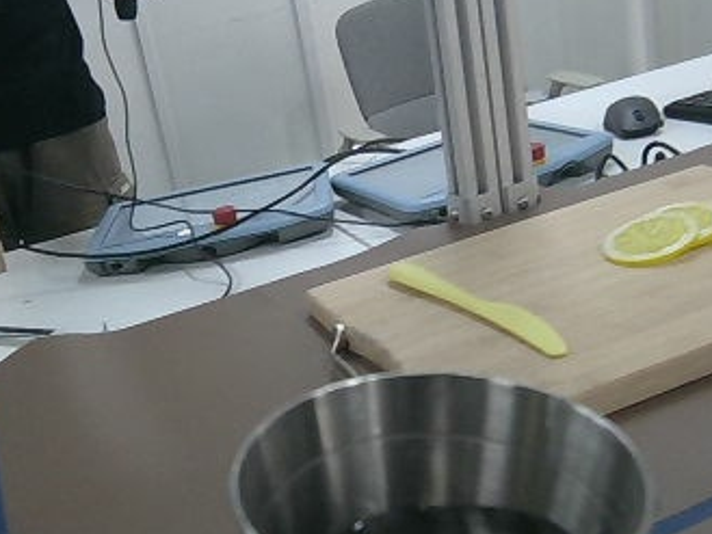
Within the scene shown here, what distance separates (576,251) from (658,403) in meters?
0.174

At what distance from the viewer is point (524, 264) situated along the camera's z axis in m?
0.638

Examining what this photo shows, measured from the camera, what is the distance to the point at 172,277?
1.115 meters

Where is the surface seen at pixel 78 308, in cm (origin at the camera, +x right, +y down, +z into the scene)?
(-29.7, 4.4, 107.8)

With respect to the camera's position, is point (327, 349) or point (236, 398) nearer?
point (236, 398)

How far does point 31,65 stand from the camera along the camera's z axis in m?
1.555

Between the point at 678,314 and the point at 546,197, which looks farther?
the point at 546,197

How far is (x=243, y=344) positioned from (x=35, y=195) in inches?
41.63

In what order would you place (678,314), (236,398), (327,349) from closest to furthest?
1. (678,314)
2. (236,398)
3. (327,349)

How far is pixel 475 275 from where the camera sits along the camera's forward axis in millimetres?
636

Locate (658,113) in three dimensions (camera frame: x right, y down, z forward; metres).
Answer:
(0.399, -0.202, 1.327)

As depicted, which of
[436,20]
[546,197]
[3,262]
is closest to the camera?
[436,20]

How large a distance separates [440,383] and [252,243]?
3.025ft

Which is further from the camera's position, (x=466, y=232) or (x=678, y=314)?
(x=466, y=232)

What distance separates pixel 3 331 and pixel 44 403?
35.7 centimetres

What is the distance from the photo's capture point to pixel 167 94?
263.0 centimetres

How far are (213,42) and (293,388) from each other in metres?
2.192

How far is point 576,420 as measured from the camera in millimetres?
225

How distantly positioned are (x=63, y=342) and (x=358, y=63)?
1705 millimetres

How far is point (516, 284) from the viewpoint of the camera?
614 mm

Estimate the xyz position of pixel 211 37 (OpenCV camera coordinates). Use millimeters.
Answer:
(-379, -600, 2634)

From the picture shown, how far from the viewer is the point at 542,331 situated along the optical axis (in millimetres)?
538

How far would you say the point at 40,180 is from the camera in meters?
1.587
